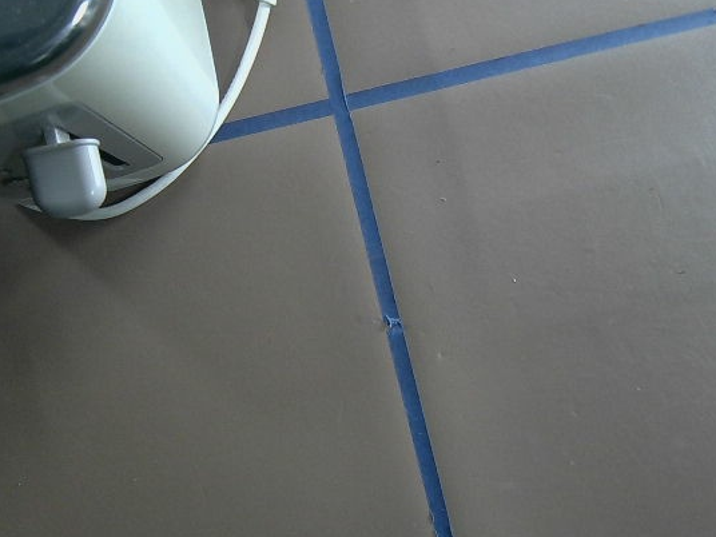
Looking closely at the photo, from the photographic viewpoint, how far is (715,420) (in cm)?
36.7

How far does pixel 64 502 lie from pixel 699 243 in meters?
0.407

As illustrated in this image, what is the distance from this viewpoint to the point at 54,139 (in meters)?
0.231

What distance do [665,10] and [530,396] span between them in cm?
24.5

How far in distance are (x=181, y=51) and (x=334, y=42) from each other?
12.2cm

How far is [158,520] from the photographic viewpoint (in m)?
0.362

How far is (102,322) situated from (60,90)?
0.615ft

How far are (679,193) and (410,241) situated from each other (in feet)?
0.536

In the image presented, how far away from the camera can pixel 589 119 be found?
1.223ft

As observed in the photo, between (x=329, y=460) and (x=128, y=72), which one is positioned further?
(x=329, y=460)

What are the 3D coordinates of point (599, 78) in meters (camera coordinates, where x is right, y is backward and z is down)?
(0.144, -0.373, -0.114)

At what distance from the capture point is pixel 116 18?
0.209 metres

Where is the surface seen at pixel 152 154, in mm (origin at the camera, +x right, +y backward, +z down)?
(-100, -305, -56)

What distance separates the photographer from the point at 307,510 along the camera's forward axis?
363mm

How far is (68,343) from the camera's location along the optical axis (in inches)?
14.37

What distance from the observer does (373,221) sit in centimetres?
37.0

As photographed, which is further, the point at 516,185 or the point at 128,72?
the point at 516,185

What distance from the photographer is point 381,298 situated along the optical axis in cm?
36.8

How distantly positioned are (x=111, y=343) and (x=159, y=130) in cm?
14.4

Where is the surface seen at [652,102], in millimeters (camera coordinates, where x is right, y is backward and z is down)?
(176, -373, -99)

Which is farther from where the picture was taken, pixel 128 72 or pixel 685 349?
pixel 685 349
